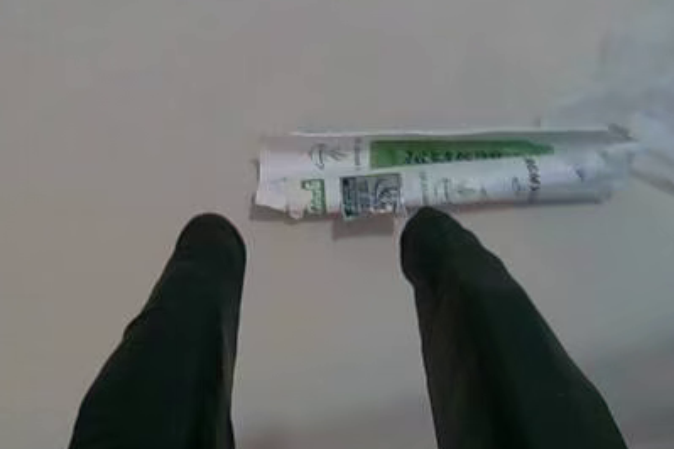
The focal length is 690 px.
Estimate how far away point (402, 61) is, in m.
0.326
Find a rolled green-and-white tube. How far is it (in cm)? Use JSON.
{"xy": [436, 174], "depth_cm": 26.9}
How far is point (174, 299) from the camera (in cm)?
8.0
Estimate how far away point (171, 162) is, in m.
0.300
